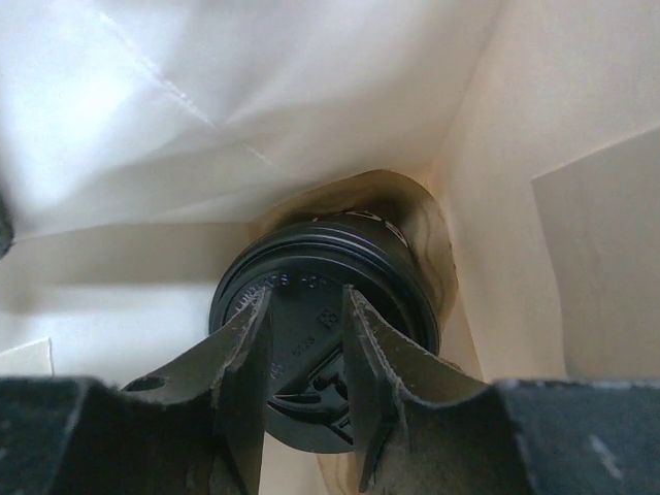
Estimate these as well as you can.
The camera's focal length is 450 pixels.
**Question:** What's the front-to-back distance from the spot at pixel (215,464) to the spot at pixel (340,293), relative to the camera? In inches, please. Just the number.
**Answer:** 3.4

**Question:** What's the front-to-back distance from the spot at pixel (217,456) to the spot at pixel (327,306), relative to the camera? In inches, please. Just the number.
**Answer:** 3.5

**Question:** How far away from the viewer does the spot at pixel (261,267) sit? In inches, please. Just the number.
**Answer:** 6.0

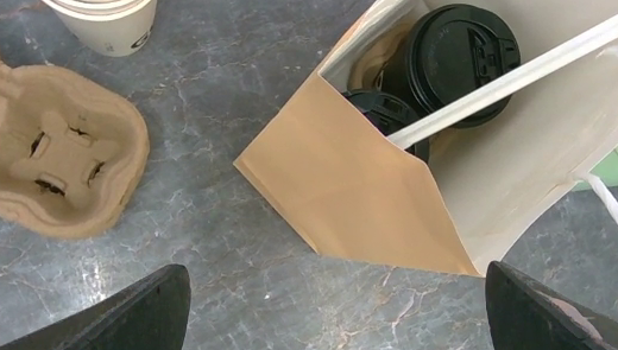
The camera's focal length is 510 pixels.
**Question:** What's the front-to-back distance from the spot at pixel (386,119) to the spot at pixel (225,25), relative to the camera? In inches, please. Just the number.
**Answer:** 4.7

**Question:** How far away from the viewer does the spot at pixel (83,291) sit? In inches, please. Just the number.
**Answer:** 16.2

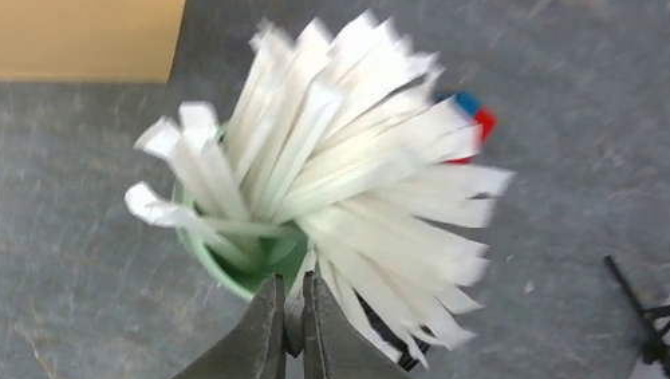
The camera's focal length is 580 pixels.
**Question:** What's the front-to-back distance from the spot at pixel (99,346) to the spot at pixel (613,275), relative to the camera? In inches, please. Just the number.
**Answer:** 4.6

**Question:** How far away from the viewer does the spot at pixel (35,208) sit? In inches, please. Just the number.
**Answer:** 15.5

